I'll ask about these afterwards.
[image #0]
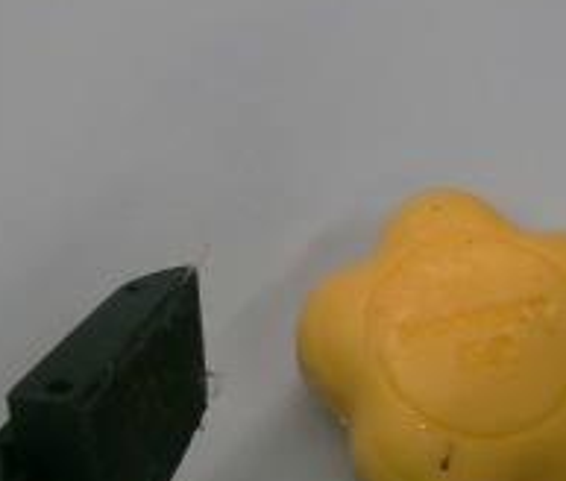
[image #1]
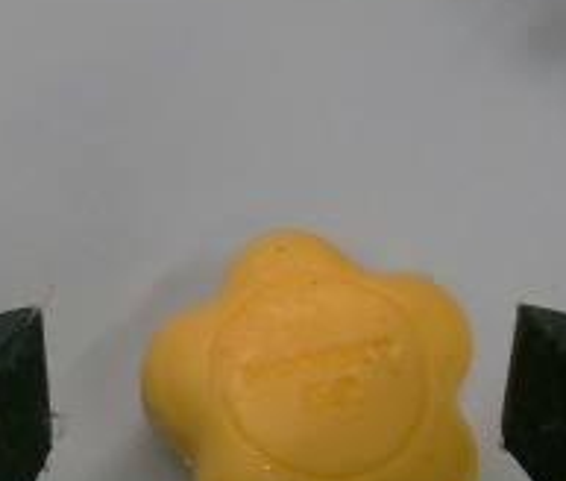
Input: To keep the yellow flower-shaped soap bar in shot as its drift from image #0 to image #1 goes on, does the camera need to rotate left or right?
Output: left
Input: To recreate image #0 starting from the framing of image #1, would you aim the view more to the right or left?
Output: left
